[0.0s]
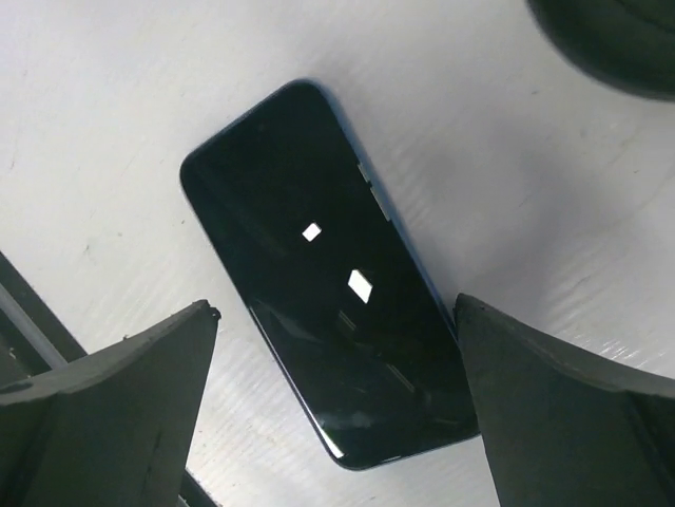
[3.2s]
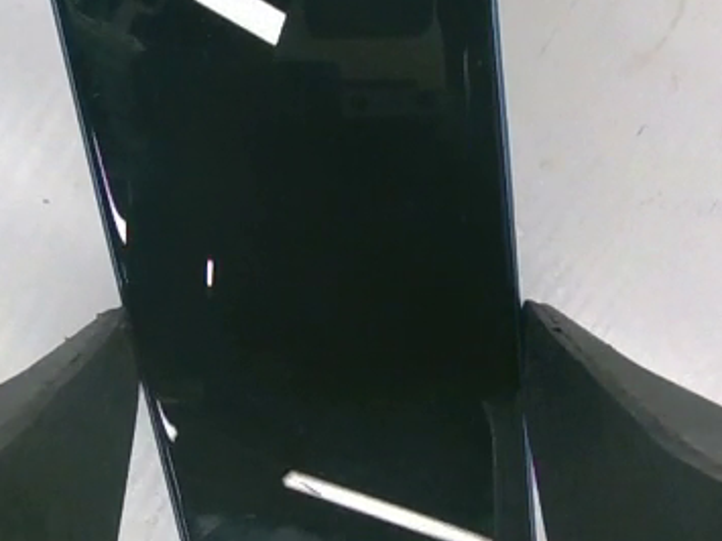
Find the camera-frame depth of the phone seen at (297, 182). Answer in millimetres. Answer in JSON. {"answer_mm": 140}
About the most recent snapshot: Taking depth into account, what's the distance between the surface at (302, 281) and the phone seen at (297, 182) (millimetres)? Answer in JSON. {"answer_mm": 18}
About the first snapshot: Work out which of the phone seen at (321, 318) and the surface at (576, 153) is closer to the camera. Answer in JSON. {"answer": "surface at (576, 153)"}
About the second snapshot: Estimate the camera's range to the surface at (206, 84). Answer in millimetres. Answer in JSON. {"answer_mm": 135}
